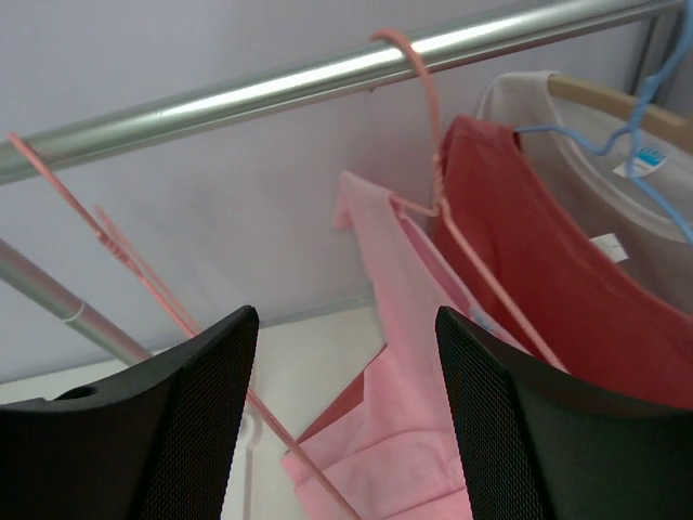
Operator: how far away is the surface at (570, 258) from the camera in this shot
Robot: 316mm.
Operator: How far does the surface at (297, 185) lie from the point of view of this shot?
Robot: 511mm.
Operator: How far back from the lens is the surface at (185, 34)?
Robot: 362mm.
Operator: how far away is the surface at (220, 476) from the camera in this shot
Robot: 111mm.
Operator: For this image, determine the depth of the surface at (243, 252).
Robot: 596mm.
